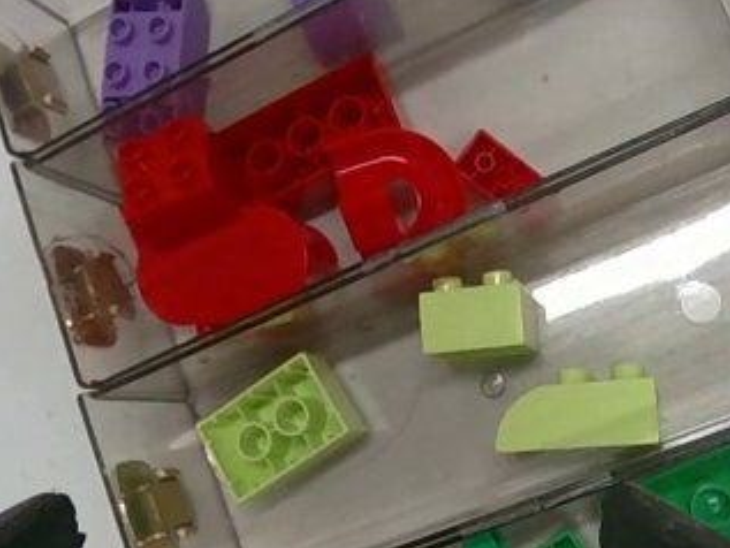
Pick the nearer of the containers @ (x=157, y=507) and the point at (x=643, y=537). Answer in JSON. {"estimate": "point at (x=643, y=537)"}
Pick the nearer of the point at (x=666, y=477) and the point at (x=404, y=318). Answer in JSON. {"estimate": "point at (x=666, y=477)"}
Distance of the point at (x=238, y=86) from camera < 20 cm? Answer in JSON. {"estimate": false}
